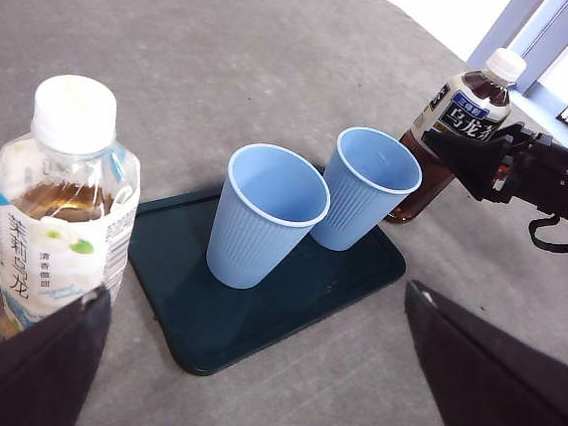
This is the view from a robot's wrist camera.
Determine the axial distance between the fingertips and the dark tray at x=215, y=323. Report lengths in cm. Roughly is fine.

20 cm

how much do we shift the wrist sideways to center the fingers on the dark tray
Report lengths in cm. Roughly is fine.

4 cm to the left

Left of the end effector or right of it, where's the blue cup at x=275, y=196?

right

Where is the dark tray vertically relative to where my hand is pointing, in the wrist camera image? Report lengths in cm. Roughly is fine.

16 cm down

